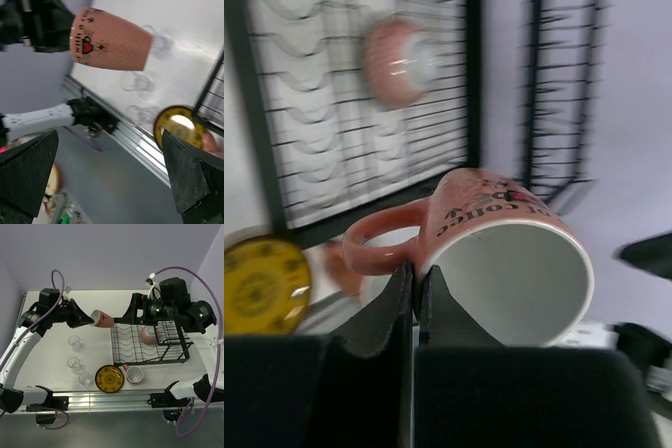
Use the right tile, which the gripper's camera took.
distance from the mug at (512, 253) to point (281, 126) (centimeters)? 31.8
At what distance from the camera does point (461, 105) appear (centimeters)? 65.7
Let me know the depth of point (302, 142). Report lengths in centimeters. 41.5
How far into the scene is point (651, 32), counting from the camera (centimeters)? 61.3
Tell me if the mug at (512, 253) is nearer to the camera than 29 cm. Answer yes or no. Yes.
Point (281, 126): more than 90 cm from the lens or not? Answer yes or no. No.
